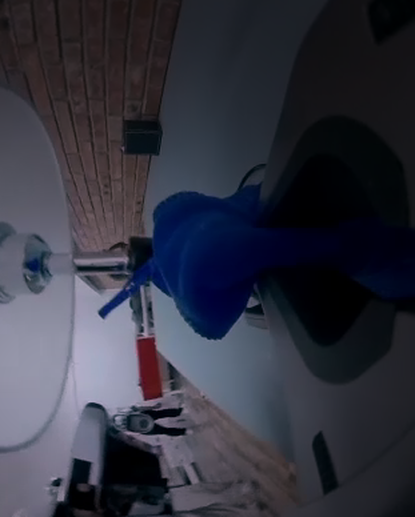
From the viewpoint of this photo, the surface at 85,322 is 371 cm away.
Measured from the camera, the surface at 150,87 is 48 cm away.
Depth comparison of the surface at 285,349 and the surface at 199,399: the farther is the surface at 199,399.
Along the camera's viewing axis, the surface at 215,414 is 225 cm out.
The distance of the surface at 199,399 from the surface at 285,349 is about 340 cm.
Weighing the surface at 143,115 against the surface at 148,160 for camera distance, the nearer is the surface at 143,115.
